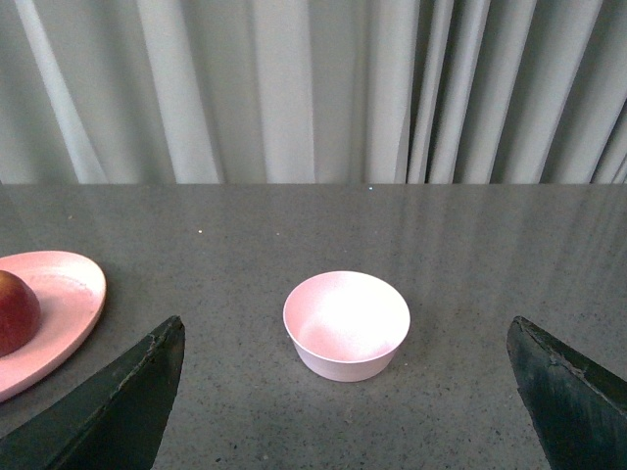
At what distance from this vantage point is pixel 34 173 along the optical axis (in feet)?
2.489

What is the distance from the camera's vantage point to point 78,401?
6.8 cm

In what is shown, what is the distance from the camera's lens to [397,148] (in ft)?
2.212

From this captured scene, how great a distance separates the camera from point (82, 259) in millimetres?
491

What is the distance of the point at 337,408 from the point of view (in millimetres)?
342

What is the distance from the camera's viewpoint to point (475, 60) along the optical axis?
1.895 ft

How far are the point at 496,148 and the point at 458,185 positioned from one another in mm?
97

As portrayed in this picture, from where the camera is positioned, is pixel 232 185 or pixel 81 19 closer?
pixel 81 19

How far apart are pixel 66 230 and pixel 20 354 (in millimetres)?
268

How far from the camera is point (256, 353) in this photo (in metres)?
0.393

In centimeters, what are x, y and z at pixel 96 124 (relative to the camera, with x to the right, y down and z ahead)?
(-38.0, -20.1, 67.7)

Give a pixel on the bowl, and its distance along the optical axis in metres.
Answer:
(346,326), 0.428 metres

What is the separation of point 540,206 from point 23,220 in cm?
85.9

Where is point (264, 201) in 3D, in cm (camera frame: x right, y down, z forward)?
(-8.8, -6.8, 68.9)

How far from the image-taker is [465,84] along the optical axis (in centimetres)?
60.1

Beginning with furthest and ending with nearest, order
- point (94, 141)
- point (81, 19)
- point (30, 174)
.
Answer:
point (30, 174) > point (94, 141) > point (81, 19)

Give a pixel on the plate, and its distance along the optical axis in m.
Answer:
(59, 303), 0.449 m

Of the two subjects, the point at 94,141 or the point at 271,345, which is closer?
the point at 271,345

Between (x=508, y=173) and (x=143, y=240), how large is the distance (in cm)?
64.5
